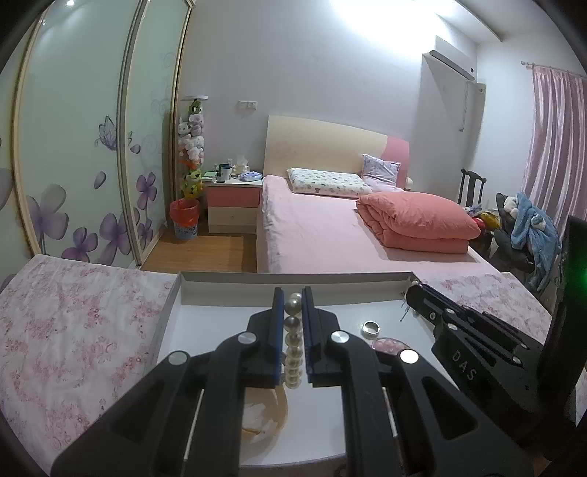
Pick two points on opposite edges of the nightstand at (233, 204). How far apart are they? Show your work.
Actual size ~ 46.1 cm
Edges: (233, 233), (234, 178)
Apparent size = sqrt((234 - 233)**2 + (233 - 178)**2) = 55 px
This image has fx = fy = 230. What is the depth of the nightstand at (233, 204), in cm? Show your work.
Depth = focal length * actual size / apparent size = 230 * 46.1 / 55 = 192.8 cm
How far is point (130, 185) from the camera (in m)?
1.139
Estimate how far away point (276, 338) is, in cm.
8.2
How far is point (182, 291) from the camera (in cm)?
24.2
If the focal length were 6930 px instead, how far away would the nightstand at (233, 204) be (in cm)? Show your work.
Depth = focal length * actual size / apparent size = 6930 * 46.1 / 55 = 5808.6 cm
